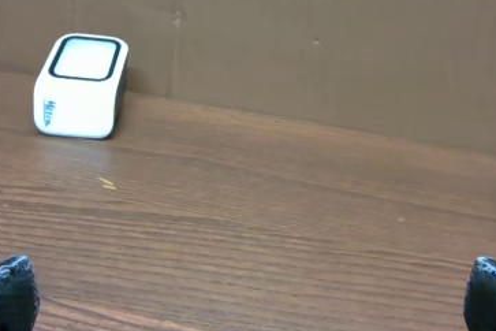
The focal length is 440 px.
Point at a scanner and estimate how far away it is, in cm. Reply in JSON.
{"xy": [79, 86], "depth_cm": 49.7}
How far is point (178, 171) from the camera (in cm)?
47.7
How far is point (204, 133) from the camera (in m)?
0.566
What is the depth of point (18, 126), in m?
0.519
